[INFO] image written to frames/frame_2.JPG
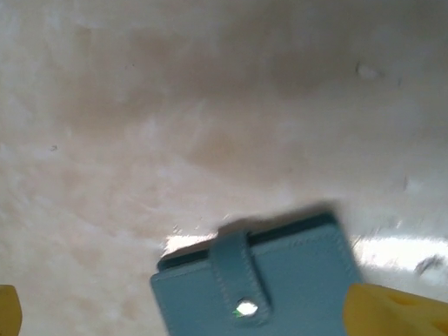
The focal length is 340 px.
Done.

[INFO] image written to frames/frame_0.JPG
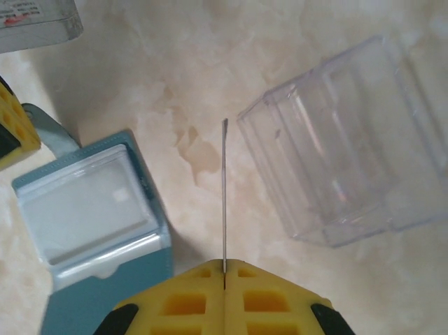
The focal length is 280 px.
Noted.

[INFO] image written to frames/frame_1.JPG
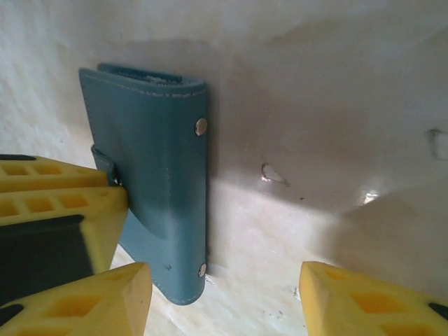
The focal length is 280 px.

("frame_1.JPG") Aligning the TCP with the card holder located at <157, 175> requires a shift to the left.
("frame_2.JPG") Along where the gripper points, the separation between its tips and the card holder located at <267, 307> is 5.3 centimetres.
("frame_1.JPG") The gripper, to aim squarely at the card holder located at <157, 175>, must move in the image up.
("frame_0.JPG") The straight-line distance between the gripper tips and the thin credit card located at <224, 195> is 12.0 centimetres.
